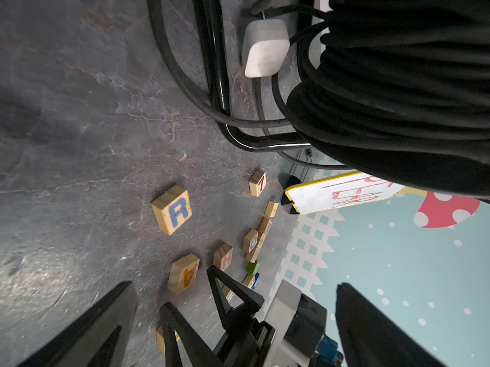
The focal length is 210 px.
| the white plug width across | 4.1 cm |
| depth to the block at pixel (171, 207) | 17.0 cm |
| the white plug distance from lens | 17.5 cm |
